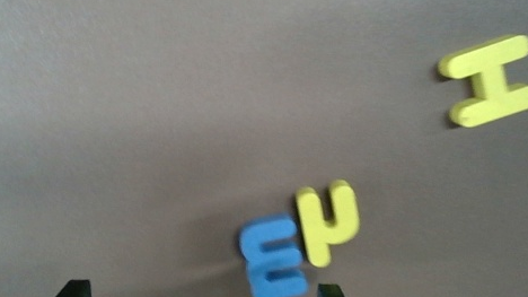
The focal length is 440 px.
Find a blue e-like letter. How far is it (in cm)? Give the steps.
Location: (274, 258)
Opposite edges: (247, 263), (300, 252)
Span in pixels = sqrt((300 - 247)^2 + (263 - 252)^2) = 54 px
Actual span ≈ 2.3 cm
Distance = focal length * actual span / span in pixels = 440 * 2.3 / 54 = 18.7 cm
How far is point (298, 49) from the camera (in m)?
0.173
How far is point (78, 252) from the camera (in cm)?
19.4
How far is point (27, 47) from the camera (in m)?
0.174
